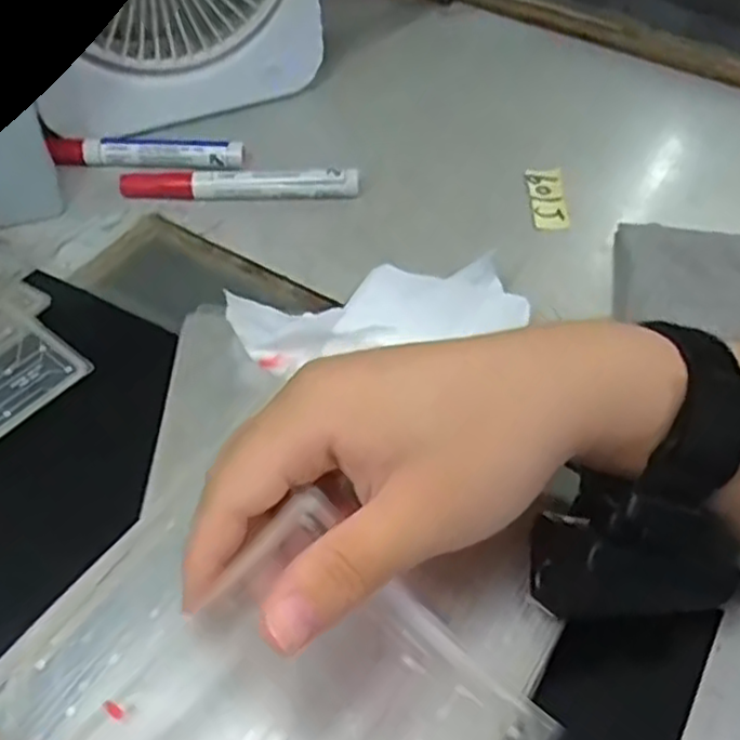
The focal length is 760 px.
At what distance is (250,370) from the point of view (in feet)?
1.18

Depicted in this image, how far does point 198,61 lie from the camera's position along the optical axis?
48.1cm

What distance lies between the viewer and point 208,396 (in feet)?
1.15

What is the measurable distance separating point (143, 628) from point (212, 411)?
0.11 m

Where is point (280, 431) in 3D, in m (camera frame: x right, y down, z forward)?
(-0.026, 0.018, 0.224)

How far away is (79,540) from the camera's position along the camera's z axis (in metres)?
0.38

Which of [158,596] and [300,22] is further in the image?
[300,22]

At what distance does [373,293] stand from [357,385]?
15.6 cm

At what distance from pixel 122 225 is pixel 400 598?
0.30m

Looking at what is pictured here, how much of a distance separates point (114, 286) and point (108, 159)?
4.27 inches

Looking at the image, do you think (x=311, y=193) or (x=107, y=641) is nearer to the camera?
(x=107, y=641)

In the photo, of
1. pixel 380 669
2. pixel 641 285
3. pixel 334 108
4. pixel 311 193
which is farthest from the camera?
pixel 334 108

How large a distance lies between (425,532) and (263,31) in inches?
15.33

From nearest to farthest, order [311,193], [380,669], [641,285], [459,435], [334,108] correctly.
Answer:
[459,435] → [380,669] → [641,285] → [311,193] → [334,108]

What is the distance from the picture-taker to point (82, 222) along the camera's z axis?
0.45m

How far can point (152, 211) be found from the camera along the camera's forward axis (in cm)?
45.0

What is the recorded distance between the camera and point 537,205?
0.46 meters

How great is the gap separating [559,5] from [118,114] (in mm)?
390

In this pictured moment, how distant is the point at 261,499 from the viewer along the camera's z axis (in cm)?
22.8

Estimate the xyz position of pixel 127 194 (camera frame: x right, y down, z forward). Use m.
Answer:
(-0.145, -0.105, 0.452)

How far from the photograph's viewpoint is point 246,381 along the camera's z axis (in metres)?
0.36

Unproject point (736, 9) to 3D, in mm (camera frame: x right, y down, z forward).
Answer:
(285, -280, 587)

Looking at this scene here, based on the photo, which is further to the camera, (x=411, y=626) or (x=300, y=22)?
(x=300, y=22)
